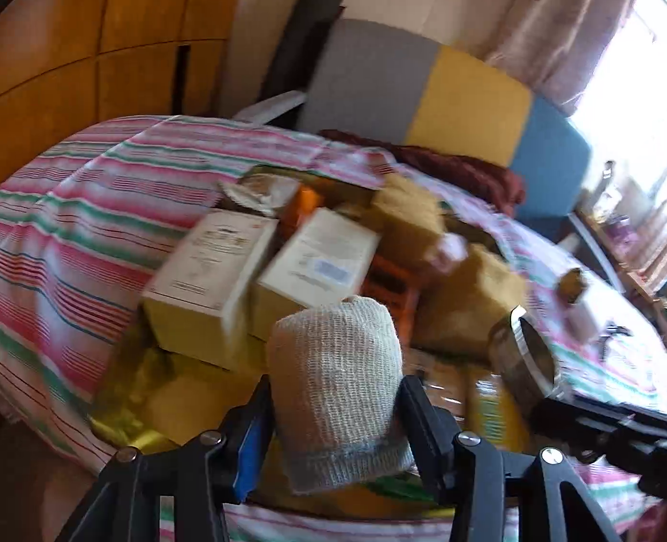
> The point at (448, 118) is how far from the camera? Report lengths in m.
0.865 m
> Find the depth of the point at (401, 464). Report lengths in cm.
8.9 cm
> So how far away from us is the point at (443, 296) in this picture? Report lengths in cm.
21.4 cm
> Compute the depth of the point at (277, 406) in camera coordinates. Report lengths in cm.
9.6 cm
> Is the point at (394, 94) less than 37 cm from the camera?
No
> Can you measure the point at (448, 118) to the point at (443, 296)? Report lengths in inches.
35.7 in
